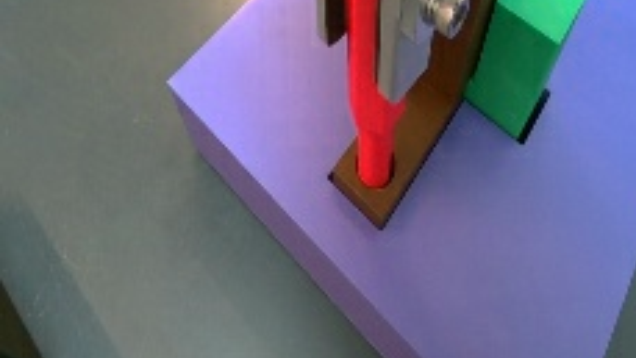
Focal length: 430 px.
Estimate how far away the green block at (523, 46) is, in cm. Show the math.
Real span ≈ 3.0 cm
Edge pixels: (489, 31), (554, 61)
Span in pixels = √((554 - 489)² + (61 - 31)²) = 72 px
Distance from the camera = focal length × real span / span in pixels = 430 × 3.0 / 72 = 17.9 cm
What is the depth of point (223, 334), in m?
0.236
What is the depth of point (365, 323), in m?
0.215
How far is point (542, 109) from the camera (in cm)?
23.2
